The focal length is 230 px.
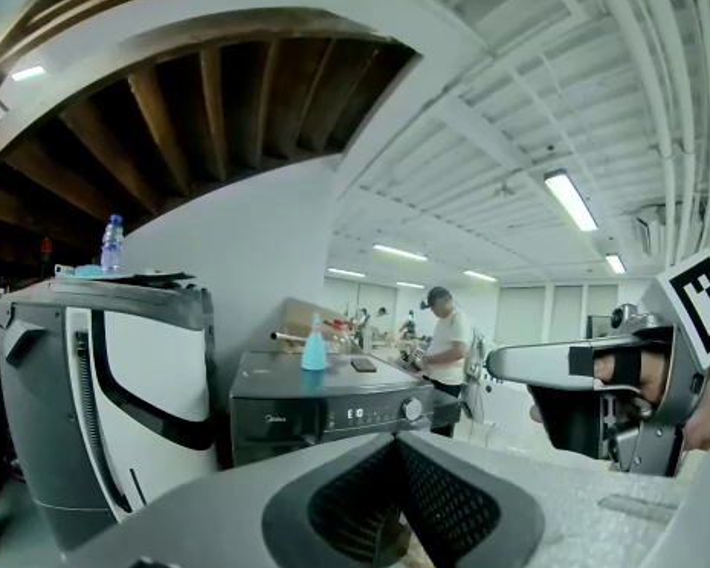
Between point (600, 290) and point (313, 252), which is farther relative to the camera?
point (600, 290)

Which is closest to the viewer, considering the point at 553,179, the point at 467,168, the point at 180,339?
the point at 180,339

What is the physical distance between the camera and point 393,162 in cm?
231.5

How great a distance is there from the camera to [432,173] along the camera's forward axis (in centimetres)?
233.8

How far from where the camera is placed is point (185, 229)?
1.60 meters

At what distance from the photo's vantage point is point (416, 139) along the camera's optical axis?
191.0 cm

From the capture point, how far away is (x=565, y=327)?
3.96 m

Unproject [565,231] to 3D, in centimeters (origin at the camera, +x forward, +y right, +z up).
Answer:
(249.5, 297.9, 86.9)

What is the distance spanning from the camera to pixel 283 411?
491mm

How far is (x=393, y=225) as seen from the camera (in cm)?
386.6

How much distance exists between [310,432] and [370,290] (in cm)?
584.1

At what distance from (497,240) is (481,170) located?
1.99 m

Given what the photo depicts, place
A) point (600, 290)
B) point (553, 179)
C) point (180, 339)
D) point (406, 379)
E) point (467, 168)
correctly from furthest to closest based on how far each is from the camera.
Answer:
point (600, 290), point (467, 168), point (553, 179), point (406, 379), point (180, 339)

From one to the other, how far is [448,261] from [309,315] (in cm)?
410.7

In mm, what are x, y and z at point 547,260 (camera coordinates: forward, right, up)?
(3646, 3777, 582)

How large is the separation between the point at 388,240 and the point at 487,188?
8.223 ft

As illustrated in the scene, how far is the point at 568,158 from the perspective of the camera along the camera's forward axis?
133.4 cm

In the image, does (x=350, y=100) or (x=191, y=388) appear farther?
(x=350, y=100)

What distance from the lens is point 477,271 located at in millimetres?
4967

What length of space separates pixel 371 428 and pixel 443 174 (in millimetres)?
2543

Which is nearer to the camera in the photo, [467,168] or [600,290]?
[467,168]

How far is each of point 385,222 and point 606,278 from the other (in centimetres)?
522.0

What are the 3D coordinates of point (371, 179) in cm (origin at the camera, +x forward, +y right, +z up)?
(270.8, 17.6, 127.0)
